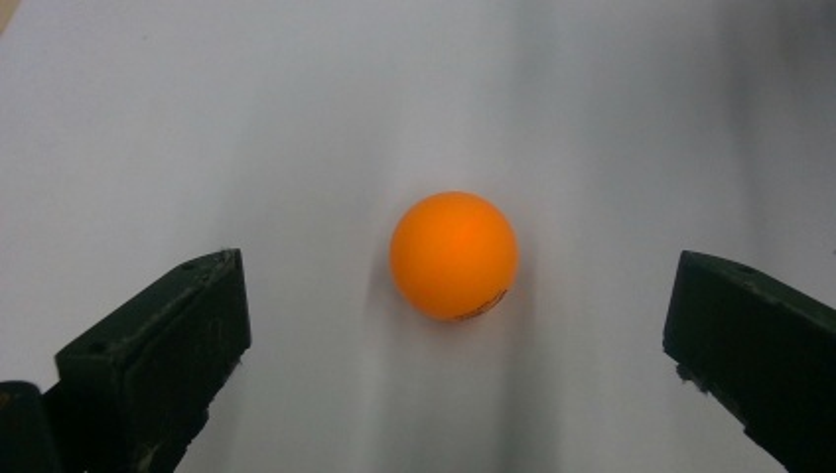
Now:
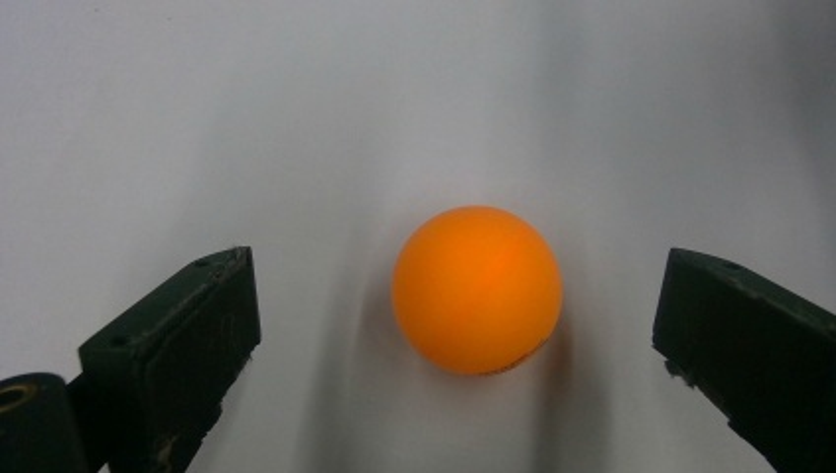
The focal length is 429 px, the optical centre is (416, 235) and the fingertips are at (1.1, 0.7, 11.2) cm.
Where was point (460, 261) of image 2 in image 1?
[435, 234]
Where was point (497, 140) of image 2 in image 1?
[478, 137]
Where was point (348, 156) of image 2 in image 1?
[354, 155]
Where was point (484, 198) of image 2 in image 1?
[465, 184]
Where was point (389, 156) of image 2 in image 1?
[388, 154]
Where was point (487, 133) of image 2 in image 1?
[470, 130]
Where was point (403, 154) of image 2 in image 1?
[399, 152]
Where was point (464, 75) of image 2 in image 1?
[451, 80]
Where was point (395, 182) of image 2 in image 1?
[393, 175]
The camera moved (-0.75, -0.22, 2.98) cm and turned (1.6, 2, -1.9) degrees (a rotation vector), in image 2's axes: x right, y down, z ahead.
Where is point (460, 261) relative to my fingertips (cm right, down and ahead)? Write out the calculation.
Same point in image 1: (435, 234)
Lens distortion: small
Without the rotation = (435, 234) rotated by (-1.6, -2, 1.9) degrees = (420, 246)
Parallax in x = 420 − 460 = -40 px
Pixels from centre = 420 − 416 = 4 px
Depth = (focal length × move right − pixels from centre × move ahead) / parallax = (429 × (-0.75) − 4 × 2.98) / (-40) = (-321.75 − 11.92) / (-40) = -333.67 / (-40) = 8.3 cm
Right of the camera = (x − centre x) × depth / focal length = (460 − 416) × 8.3 / 429 = 0.9 cm
Down from the camera = (y − centre y) × depth / focal length = (261 − 235) × 8.3 / 429 = 0.5 cm
Offset = (right, down, depth) − fingertips = (0.9, 0.5, 8.3) − (1.1, 0.7, 11.2) = (-0.2, -0.2, -2.9) cm
Would the fingertips close on that exact spot? maybe
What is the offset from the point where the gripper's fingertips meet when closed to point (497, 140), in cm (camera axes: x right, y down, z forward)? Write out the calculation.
Same point in image 1: (478, 137)
Lens distortion: small
Without the rotation = (478, 137) rotated by (-1.6, -2, 1.9) degrees = (465, 152)
Parallax in x = 465 − 497 = -32 px
Pixels from centre = 465 − 416 = 49 px
Depth = (focal length × move right − pixels from centre × move ahead) / parallax = (429 × (-0.75) − 49 × 2.98) / (-32) = (-321.75 − 146.02) / (-32) = -467.77 / (-32) = 14.6 cm
Right of the camera = (x − centre x) × depth / focal length = (497 − 416) × 14.6 / 429 = 2.8 cm
Down from the camera = (y − centre y) × depth / focal length = (140 − 235) × 14.6 / 429 = -3.2 cm
Offset = (right, down, depth) − fingertips = (2.8, -3.2, 14.6) − (1.1, 0.7, 11.2) = (1.7, -3.9, 3.4) cm
Would the fingertips close on that exact spot? no
